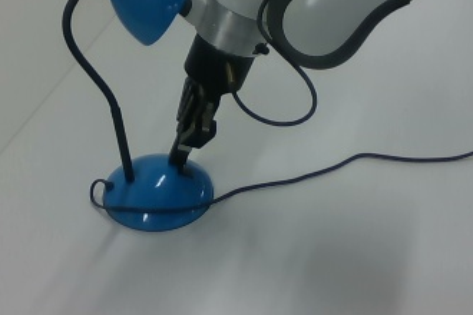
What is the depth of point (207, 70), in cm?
99.6
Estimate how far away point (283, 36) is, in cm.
86.0
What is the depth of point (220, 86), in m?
1.002
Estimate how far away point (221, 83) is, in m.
1.001
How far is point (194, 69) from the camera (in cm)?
100.6
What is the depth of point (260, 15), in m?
0.952
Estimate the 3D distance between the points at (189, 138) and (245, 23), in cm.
15.6
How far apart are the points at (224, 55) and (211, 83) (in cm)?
4.3
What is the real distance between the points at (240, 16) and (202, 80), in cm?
9.4
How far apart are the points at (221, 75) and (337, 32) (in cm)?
19.1
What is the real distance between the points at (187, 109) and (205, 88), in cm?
5.0
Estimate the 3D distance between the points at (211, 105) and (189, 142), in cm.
6.0
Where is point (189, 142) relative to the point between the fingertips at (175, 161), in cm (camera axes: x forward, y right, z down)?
-5.2, 1.7, -2.5
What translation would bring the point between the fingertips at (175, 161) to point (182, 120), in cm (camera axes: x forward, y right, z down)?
-5.2, 0.8, -5.0
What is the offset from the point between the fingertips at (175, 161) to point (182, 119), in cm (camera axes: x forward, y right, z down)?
-5.0, 0.8, -5.2
